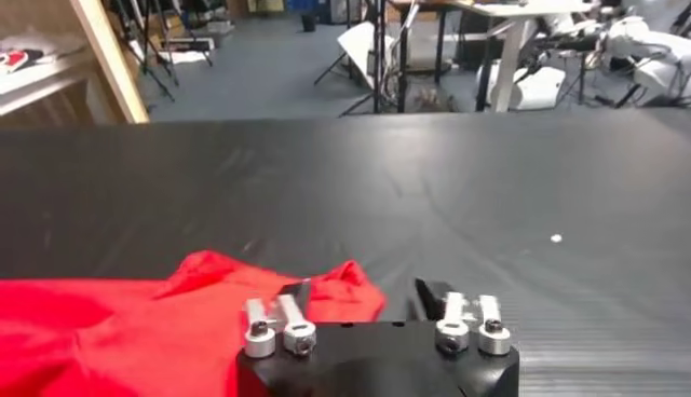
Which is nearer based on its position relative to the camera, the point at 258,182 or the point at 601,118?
the point at 258,182

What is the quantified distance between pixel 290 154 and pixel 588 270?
0.299m

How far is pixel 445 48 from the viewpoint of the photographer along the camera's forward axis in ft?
11.651

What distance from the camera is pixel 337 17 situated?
551.2 centimetres

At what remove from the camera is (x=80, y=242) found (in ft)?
0.981

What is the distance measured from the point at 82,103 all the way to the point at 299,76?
2.599m

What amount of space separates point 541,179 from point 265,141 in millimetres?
308

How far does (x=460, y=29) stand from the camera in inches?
133.29

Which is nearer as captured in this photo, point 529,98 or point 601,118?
point 601,118

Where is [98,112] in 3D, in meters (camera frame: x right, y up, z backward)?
(-0.750, 0.277, -1.058)

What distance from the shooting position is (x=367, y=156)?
0.393 metres

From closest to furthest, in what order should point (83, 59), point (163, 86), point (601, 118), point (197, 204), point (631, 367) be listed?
point (631, 367)
point (197, 204)
point (601, 118)
point (83, 59)
point (163, 86)

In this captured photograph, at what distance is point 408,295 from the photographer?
239 mm

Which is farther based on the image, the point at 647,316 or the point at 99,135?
the point at 99,135

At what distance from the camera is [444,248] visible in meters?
0.273

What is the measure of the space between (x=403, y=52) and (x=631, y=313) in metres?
1.892

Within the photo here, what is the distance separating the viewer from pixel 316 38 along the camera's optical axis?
4.779 meters

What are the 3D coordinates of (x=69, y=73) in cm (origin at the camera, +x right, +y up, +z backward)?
(-72.4, 34.0, -91.5)

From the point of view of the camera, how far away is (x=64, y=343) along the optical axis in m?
0.191

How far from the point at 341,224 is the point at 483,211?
0.401 feet

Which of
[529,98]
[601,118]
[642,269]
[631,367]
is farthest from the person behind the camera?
[529,98]

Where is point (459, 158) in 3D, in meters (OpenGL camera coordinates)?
(0.119, 0.050, -0.381)

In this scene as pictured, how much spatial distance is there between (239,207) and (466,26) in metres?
3.711
